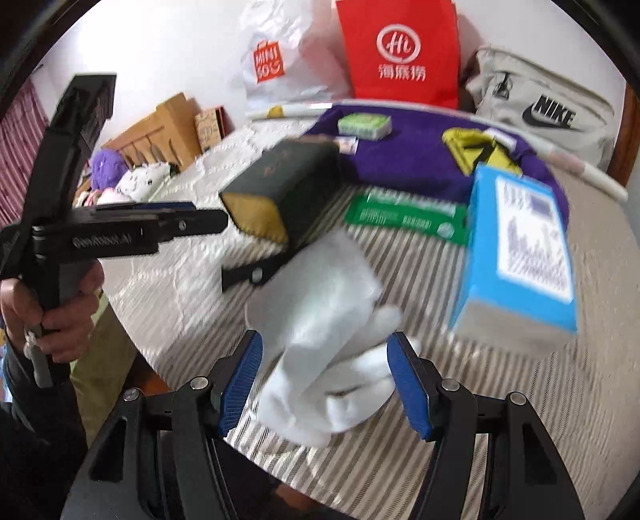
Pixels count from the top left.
Operator: Which one is deeper in the image, point column 460, row 356 or point column 478, row 281?
Robot: Point column 460, row 356.
Operator: Any idea how far the striped bed cover at column 400, row 460 is from point column 259, row 171? (Unit: centimetres)
Robot: About 27.4 centimetres.
Operator: i need the depth for the striped bed cover at column 400, row 460
(Unit: centimetres)
Robot: About 12.2 centimetres.
